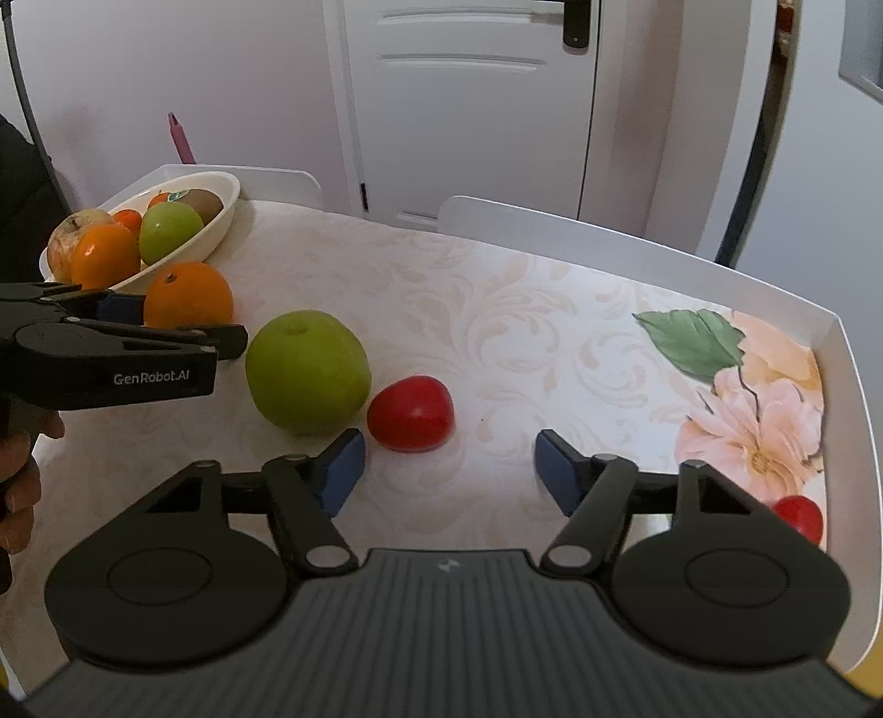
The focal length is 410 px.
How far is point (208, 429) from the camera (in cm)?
17.4
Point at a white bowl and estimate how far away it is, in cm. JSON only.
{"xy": [200, 245], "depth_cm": 25.4}
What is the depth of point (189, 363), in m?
0.133
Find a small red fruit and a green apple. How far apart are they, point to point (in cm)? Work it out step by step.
Small red fruit: pixel (412, 415), depth ≈ 15.6 cm
Green apple: pixel (308, 375), depth ≈ 14.6 cm
Difference across the image ≈ 4.1 cm
Depth difference = 15.6 - 14.6 = 1.0 cm
Total distance = √(difference across the image² + depth difference²) = √(4.1² + 1.0²) = 4.2 cm
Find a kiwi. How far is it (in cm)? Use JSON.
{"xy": [207, 202], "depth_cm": 28.9}
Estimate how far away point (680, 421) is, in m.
0.172
